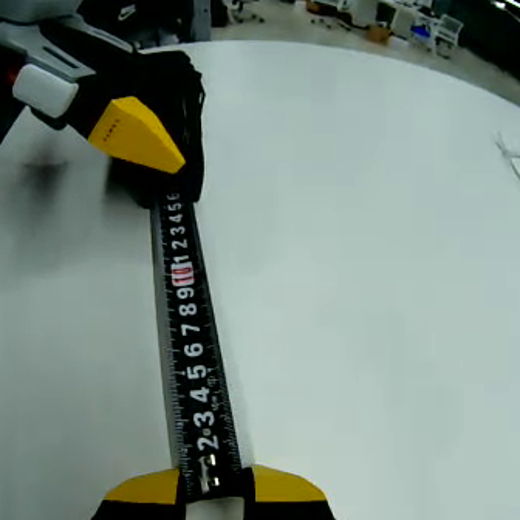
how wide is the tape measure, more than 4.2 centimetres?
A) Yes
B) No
B

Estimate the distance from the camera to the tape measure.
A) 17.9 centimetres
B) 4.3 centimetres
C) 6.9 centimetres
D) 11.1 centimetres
D

